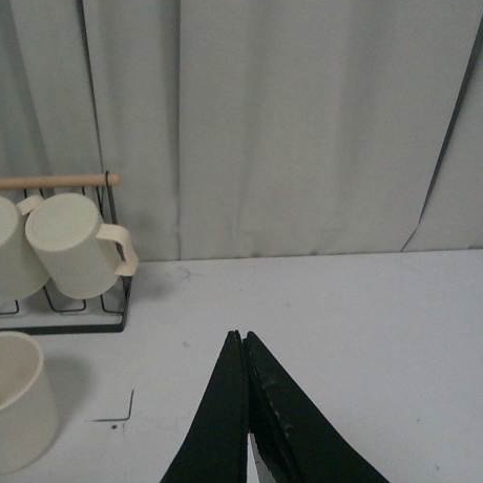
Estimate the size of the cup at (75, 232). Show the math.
True size ≈ 11.6 cm
Opposite edges: (53, 196), (110, 287)
Size in the image = √((110 - 53)² + (287 - 196)²) = 107 px
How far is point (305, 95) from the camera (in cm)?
47.1
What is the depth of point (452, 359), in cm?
45.1
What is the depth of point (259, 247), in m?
0.615
